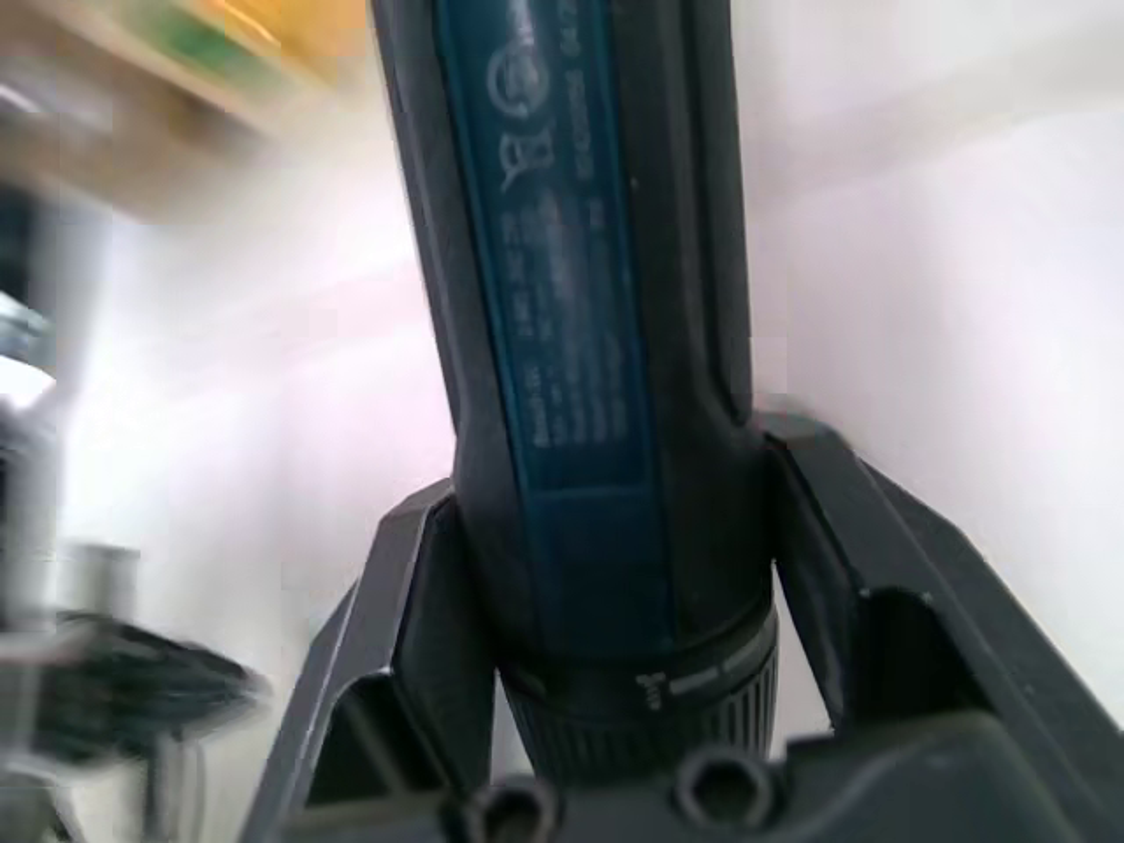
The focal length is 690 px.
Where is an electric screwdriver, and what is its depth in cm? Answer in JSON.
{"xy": [568, 127], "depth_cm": 5.9}
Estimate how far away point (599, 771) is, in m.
0.080
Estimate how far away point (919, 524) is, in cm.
6.6
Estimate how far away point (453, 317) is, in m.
0.066
